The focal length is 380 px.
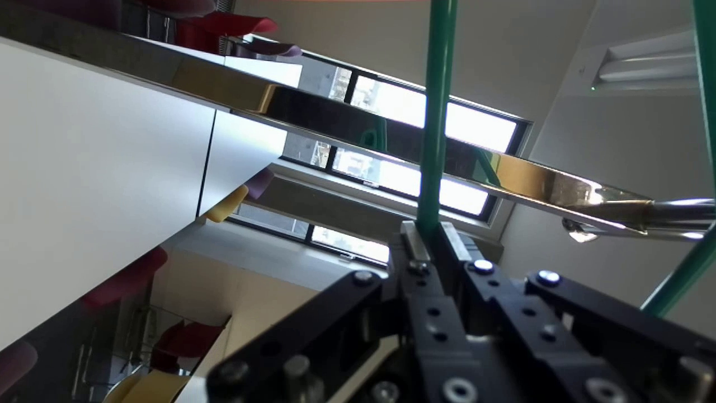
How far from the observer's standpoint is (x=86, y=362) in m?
2.790

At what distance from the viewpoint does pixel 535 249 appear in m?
2.304

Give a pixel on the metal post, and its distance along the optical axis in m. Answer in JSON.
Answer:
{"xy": [324, 119], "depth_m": 0.244}

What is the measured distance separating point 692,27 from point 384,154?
1771 mm

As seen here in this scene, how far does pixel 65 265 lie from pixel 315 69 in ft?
10.024

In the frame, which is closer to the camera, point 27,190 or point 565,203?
point 565,203

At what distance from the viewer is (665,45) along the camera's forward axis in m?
1.501

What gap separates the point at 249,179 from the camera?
2714 millimetres

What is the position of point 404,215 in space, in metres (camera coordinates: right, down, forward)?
(0.504, 0.137, 3.681)

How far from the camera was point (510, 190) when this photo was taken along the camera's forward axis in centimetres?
24.7

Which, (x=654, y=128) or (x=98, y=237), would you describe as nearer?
(x=98, y=237)

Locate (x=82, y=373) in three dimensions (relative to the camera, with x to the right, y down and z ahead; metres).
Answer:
(-1.962, 1.256, 2.787)

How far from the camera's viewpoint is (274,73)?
241.8cm

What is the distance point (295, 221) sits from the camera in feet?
13.865

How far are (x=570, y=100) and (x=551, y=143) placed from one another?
25.3cm

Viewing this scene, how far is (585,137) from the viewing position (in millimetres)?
1904

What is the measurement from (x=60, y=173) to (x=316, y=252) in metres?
3.321

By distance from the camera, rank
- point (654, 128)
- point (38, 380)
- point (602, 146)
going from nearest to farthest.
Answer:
point (654, 128)
point (602, 146)
point (38, 380)

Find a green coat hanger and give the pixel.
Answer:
(436, 111)
